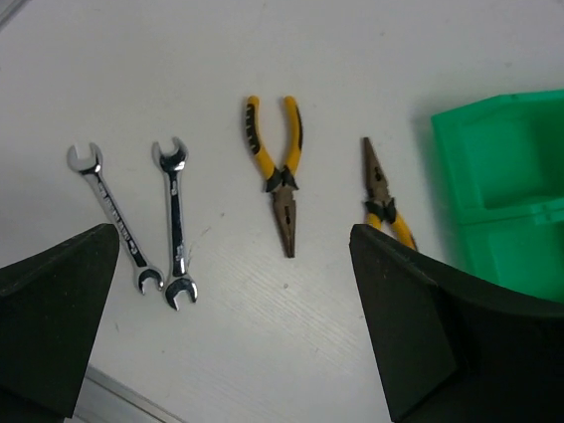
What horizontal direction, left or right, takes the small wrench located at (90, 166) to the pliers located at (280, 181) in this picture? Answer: right
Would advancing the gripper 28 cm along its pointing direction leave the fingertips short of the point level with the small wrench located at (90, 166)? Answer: No.
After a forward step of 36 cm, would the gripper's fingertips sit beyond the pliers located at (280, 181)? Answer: Yes.
